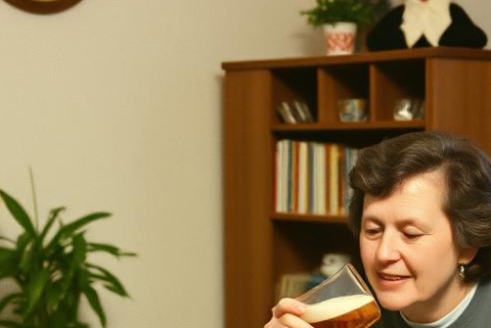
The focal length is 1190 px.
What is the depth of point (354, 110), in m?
3.889
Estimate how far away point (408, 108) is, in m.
3.729
